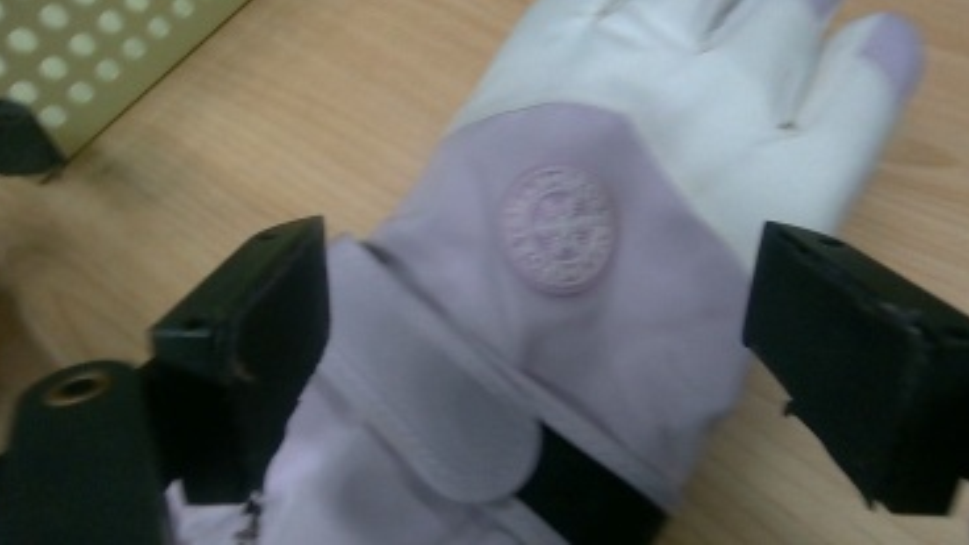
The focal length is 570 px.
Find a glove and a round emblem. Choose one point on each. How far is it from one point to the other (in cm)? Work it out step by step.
Glove: pixel (525, 385), depth ≈ 12.0 cm
Round emblem: pixel (556, 211), depth ≈ 13.0 cm
Gap across the image ≈ 3.8 cm
Depth gap = 13.0 - 12.0 = 1.0 cm
Straight-line distance = sqrt(gap across the image^2 + depth gap^2) = sqrt(3.8^2 + 1.0^2) = 3.9 cm
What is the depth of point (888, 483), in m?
0.068
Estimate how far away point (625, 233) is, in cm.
13.4
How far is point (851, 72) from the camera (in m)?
0.147
